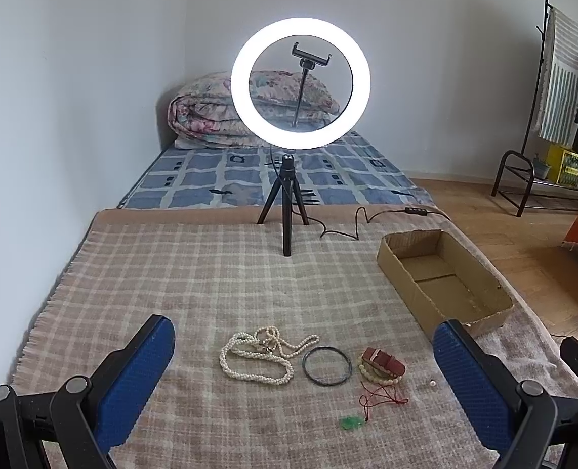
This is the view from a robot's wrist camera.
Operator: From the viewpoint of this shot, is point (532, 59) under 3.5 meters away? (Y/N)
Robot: Y
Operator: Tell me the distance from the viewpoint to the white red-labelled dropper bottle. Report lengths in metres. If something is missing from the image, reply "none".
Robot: none
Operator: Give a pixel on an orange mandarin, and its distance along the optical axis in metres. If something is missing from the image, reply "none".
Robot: none
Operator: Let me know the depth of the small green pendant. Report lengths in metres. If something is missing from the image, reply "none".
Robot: 0.335 meters
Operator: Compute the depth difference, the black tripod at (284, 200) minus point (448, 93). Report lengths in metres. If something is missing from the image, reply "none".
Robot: -1.071 meters
